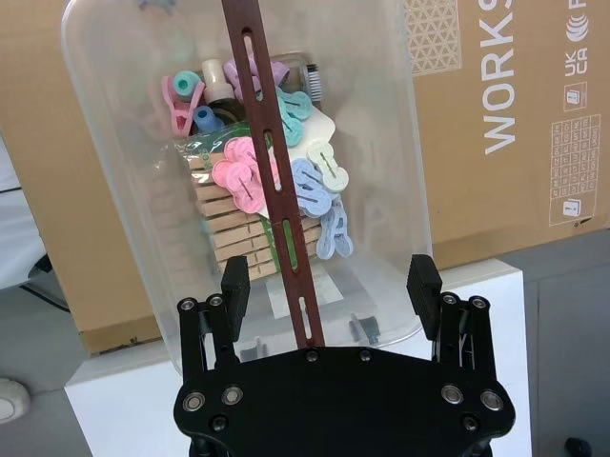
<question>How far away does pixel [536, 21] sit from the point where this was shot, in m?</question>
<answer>0.387 m</answer>
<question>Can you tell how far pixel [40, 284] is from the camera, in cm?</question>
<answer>83.9 cm</answer>
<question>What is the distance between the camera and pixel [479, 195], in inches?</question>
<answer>16.8 in</answer>
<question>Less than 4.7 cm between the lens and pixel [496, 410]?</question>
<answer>No</answer>
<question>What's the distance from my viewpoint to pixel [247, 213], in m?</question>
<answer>0.348 m</answer>
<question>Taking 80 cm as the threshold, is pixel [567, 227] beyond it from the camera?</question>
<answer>No</answer>
